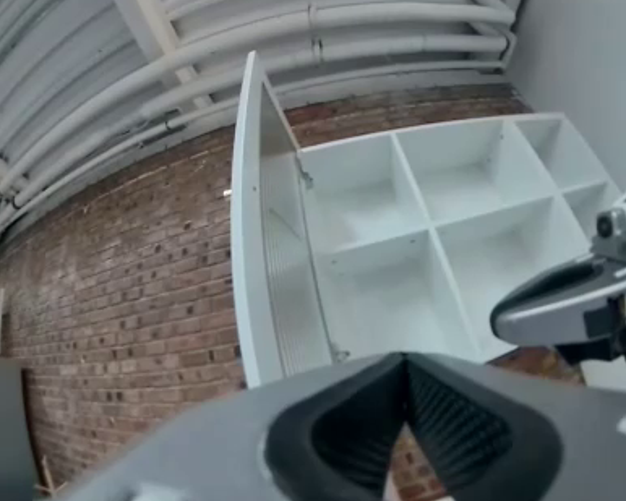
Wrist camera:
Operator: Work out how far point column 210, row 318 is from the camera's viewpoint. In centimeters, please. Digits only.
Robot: 92.6
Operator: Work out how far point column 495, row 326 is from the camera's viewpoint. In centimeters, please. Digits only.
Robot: 13.7
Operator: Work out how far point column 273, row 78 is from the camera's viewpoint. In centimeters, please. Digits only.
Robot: 108.3
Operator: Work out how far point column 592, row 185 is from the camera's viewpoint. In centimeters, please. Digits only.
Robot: 41.0
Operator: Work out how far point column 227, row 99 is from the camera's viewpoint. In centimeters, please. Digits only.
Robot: 113.2
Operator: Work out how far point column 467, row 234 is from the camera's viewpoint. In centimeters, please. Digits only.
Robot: 59.7
